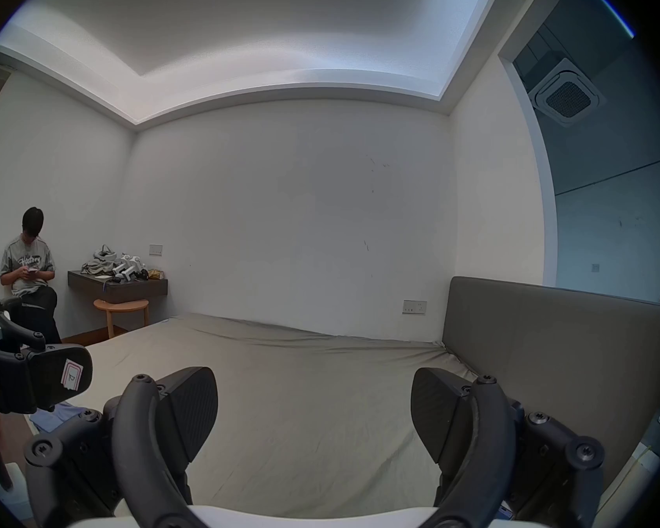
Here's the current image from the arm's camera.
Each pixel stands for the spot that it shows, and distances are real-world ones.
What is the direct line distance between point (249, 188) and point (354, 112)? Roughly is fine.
Straight line: 1.0 m.

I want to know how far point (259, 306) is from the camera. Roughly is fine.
The depth is 1.5 m.

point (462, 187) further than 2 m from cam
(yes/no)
no

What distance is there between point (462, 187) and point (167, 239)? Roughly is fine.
2.4 m

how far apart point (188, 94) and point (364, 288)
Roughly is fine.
Somewhere around 2.5 m.

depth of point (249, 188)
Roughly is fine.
Maybe 1.5 m.

